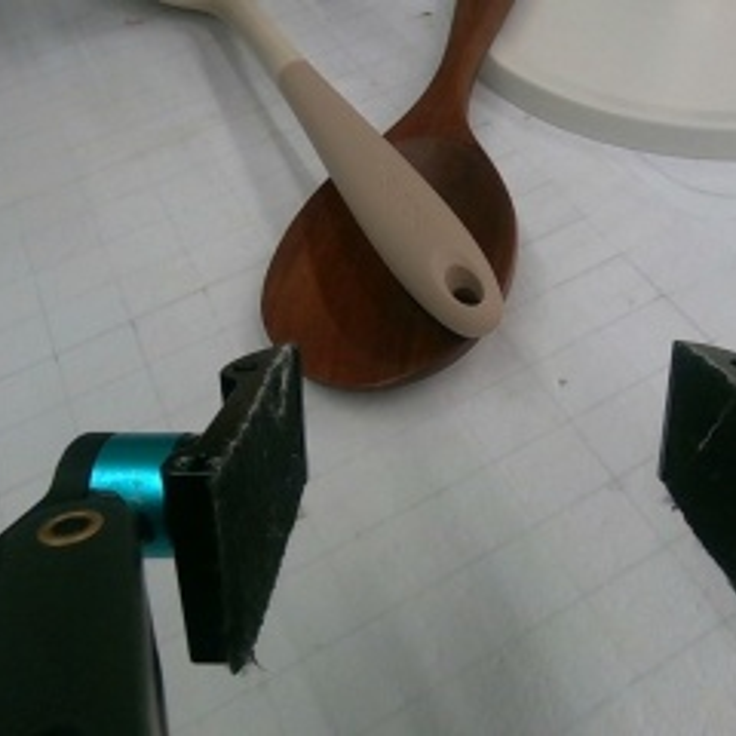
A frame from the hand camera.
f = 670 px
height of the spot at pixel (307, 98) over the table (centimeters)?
2.9
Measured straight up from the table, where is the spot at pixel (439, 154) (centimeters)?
2.0
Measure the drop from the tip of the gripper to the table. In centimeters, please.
5.9
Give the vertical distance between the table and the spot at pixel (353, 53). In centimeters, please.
0.0
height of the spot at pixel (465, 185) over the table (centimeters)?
1.9
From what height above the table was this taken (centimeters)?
15.7
